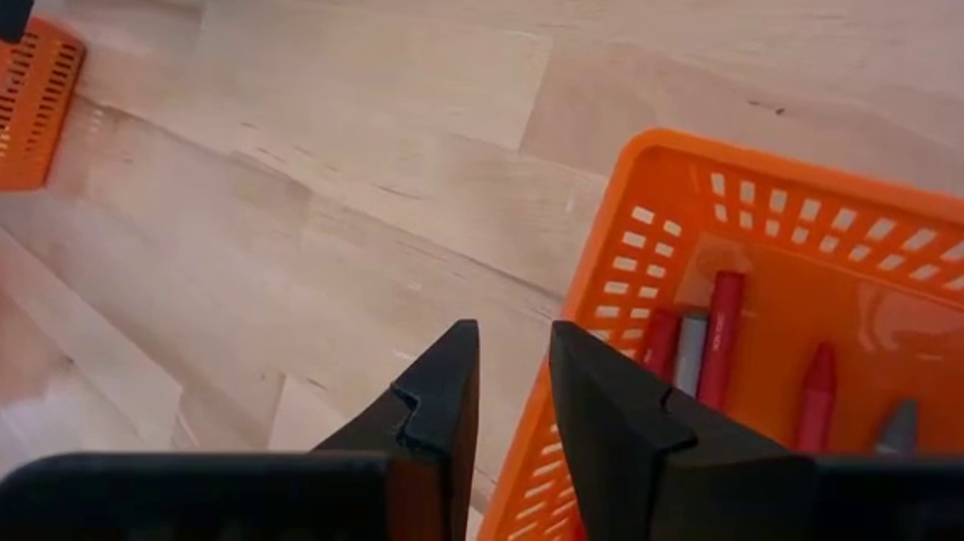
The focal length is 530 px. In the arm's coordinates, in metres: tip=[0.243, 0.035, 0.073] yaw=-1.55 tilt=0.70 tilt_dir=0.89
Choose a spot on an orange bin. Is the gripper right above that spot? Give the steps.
Orange bin: pixel (863, 254)
Where the gripper would land: (615, 324)
Error right in the image ≈ 0.063 m
Error up in the image ≈ 0.021 m
Image right, in the arm's axes = (cos(yaw), sin(yaw)) = (cos(-1.55), sin(-1.55)) = (0.021, -1.000)
Image up, in the arm's axes = (-sin(yaw), cos(yaw)) = (1.000, 0.021)
Move = error right × image right + error up × image up = 0.063 × (0.021, -1.000) + 0.021 × (1.000, 0.021) = (0.022, -0.063) m
Goal = tip + move = (0.243, 0.035) + (0.022, -0.063) = (0.265, -0.028) m
Distance to move = √(0.022² + (-0.063)²) = 0.067 m
Lined up (within 0.02 m)? 0.067 ≥ 0.02, so no
